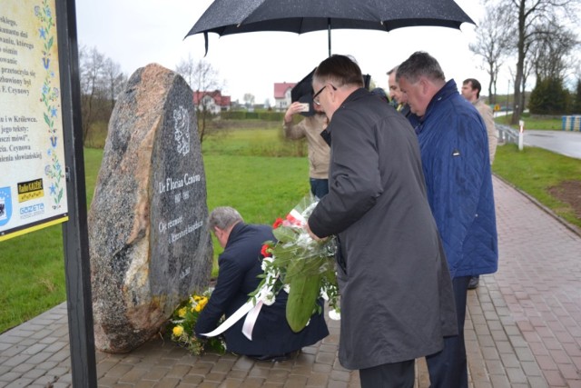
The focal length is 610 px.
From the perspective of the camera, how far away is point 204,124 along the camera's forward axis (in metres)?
20.8

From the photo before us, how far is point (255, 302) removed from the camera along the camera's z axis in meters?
4.00

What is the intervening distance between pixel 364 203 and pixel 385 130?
348 millimetres

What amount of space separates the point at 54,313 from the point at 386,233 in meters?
4.22

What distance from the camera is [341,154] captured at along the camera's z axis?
2.54 meters

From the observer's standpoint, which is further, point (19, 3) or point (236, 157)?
point (236, 157)

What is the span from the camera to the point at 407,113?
13.1 feet

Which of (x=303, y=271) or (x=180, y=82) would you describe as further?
(x=180, y=82)

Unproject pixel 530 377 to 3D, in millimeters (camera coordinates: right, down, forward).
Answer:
(1671, 1276, 4223)

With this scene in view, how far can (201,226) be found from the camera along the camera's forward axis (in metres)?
5.44

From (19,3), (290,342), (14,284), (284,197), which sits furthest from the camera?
(284,197)

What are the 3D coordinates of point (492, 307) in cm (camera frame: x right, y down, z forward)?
(194, 109, 581)

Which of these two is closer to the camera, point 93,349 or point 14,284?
point 93,349

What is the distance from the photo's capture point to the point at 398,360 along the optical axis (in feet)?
8.45

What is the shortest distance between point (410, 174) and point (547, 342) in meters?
3.06

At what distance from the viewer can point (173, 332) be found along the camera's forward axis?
4.73m

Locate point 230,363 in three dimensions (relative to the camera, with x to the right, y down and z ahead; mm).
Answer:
(-445, 1251, 4473)

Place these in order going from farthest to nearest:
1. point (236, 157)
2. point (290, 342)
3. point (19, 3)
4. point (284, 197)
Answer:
point (236, 157), point (284, 197), point (290, 342), point (19, 3)

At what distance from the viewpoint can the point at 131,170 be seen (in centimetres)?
449

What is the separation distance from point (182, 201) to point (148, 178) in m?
0.67

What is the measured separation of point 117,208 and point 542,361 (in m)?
3.35

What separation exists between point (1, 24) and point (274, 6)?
139 centimetres

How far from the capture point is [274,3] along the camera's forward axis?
10.8 feet
